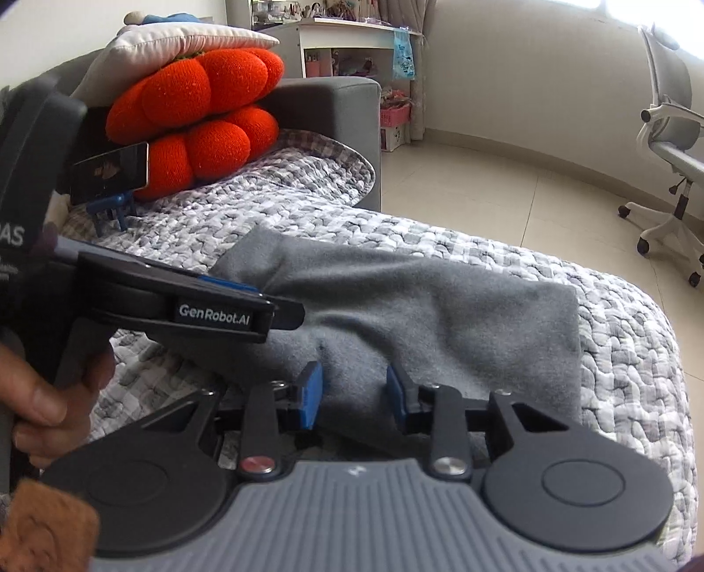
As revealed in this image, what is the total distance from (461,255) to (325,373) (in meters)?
0.206

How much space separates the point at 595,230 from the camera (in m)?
1.099

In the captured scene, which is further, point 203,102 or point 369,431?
point 203,102

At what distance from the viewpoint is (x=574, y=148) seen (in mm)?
1447

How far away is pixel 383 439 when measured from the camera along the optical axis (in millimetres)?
131

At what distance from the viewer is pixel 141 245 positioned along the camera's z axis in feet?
1.143

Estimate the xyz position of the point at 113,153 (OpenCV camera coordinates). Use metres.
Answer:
(-0.380, -0.220, 0.381)

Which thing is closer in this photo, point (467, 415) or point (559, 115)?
point (467, 415)

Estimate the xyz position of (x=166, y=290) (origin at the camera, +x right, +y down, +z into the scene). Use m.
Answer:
(-0.061, -0.001, 0.095)

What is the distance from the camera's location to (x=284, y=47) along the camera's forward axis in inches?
37.09

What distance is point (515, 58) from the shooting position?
1323 millimetres

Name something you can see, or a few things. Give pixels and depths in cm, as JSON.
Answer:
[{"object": "blue stand", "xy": [113, 203], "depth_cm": 38.9}, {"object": "orange pumpkin-shaped cushion", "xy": [198, 114], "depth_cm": 45.3}]

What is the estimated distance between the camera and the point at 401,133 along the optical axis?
71.58 inches

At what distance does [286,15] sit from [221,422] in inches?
63.81

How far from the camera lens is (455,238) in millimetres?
332

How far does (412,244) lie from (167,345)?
239 millimetres

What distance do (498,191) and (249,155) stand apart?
1.213m

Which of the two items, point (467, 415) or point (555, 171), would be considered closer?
point (467, 415)
